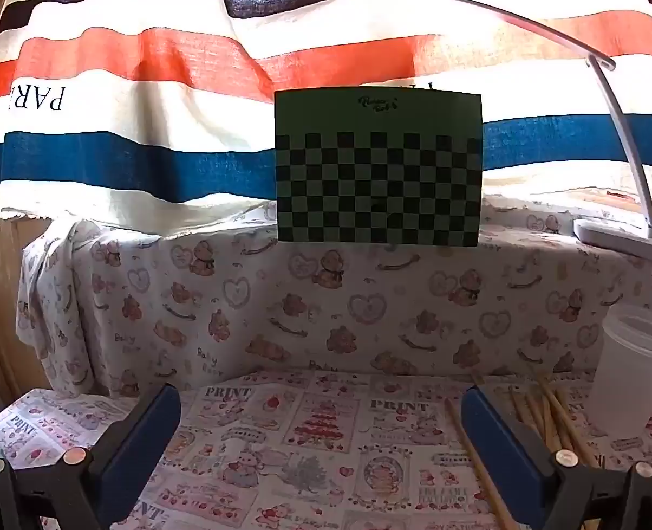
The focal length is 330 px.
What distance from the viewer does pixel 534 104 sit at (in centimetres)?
33.7

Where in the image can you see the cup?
(637, 366)

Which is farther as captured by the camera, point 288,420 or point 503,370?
point 503,370

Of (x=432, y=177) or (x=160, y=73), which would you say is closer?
(x=432, y=177)

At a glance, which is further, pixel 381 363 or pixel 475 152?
pixel 381 363

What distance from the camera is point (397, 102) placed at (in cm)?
24.2

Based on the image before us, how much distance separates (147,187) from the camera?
0.323 meters

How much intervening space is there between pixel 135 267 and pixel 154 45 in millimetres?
255

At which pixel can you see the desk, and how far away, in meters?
(299,474), 0.200 meters

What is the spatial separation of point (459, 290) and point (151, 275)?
329mm

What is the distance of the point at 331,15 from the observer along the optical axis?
280mm

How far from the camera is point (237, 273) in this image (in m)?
0.325

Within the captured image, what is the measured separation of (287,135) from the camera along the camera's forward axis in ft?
0.859

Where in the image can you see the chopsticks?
[483, 477]

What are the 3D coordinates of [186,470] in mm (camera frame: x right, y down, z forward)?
(-105, 152, 198)

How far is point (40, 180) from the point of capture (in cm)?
31.0

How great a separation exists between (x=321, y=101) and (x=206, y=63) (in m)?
0.150

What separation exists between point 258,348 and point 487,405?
286 mm

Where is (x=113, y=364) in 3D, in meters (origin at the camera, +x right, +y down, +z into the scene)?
(-0.268, 0.121, 0.345)

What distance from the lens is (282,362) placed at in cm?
34.1
